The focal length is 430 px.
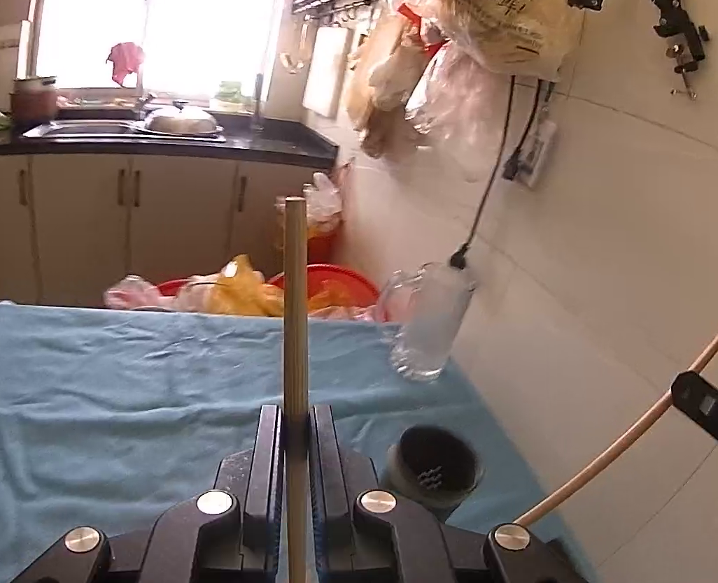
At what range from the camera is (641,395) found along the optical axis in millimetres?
461

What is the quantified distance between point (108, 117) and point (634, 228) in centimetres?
189.3

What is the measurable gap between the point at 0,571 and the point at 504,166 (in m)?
0.849

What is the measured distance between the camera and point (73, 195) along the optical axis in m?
1.196

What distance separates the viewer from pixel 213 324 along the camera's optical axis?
1.904 ft

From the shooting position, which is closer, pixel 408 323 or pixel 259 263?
pixel 408 323

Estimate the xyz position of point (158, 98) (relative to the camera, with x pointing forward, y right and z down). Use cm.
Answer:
(146.2, -77.4, -78.7)

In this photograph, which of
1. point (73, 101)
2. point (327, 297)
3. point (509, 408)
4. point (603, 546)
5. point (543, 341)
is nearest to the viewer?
point (603, 546)

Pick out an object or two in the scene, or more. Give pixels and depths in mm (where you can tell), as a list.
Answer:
- table (54, 400): 371 mm
- wooden chopstick (295, 295)
- dark round utensil holder (432, 463): 370 mm
- clear glass mug (430, 323)

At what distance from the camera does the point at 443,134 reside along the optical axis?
726 millimetres

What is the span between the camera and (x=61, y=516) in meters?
0.264

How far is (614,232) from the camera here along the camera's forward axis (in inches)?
20.44

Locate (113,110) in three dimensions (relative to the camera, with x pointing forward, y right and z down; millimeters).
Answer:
(1510, -1023, -802)

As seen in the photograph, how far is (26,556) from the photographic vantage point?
217 millimetres

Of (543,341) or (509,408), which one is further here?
(509,408)

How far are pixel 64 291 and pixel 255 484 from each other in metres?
1.649

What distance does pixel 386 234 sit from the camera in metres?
1.135

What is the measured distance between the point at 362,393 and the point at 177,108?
1.405 m
